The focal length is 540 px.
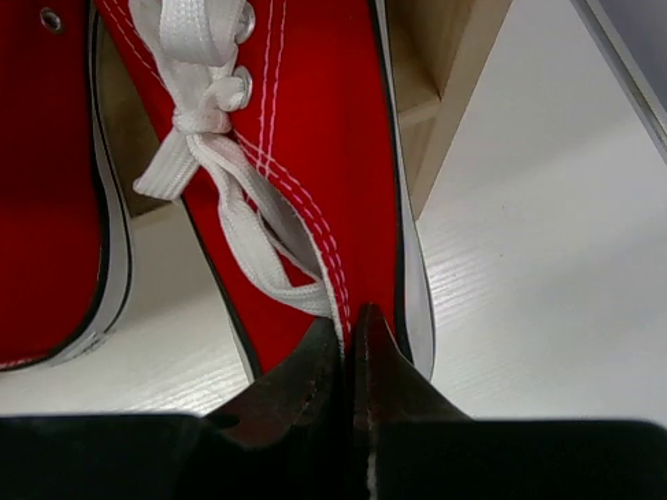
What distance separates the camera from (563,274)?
40.3cm

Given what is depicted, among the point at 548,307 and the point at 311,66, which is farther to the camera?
the point at 548,307

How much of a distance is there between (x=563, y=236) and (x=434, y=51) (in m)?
0.267

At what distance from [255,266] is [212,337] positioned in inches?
11.22

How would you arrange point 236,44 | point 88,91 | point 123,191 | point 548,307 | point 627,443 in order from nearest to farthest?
point 627,443, point 236,44, point 88,91, point 123,191, point 548,307

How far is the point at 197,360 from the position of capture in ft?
1.323

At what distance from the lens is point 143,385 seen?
0.402 meters

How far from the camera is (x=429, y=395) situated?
8.4cm

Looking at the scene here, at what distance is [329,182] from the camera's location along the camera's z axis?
0.133m

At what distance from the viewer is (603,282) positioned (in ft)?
1.315

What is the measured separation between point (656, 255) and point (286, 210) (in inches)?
14.71

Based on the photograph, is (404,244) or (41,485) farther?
(404,244)

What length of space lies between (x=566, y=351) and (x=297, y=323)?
312 mm

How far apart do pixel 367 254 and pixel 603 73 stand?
38.9 centimetres

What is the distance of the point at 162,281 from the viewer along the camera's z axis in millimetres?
415

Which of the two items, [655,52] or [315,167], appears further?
[655,52]

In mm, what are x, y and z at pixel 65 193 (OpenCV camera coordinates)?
(-78, -16, 161)

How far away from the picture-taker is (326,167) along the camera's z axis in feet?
0.437

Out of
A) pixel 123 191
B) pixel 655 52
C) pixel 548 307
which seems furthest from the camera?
pixel 655 52

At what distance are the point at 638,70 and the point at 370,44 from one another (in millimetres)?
401

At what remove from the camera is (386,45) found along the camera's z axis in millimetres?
160

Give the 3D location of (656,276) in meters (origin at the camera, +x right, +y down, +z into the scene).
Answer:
(0.250, 0.020, 0.400)

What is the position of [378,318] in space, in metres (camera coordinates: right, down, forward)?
(0.011, 0.016, 0.129)
